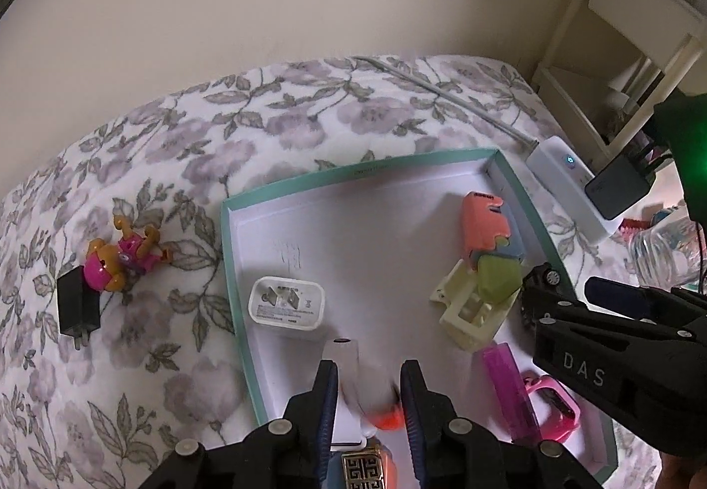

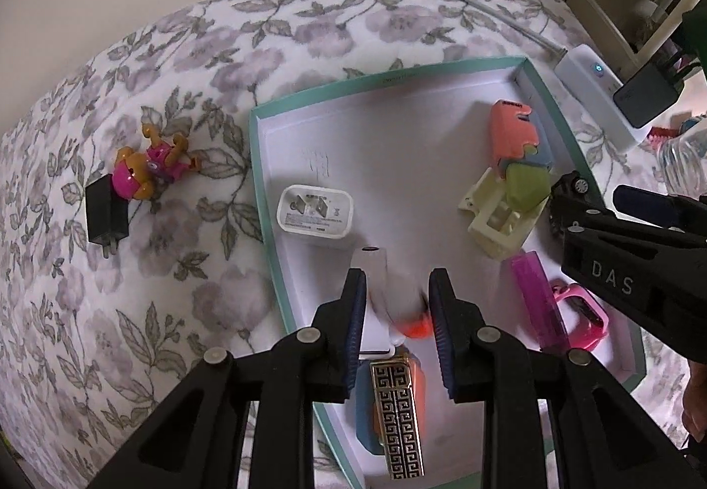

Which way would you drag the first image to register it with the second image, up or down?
up

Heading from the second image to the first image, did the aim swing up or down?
up

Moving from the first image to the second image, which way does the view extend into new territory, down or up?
down

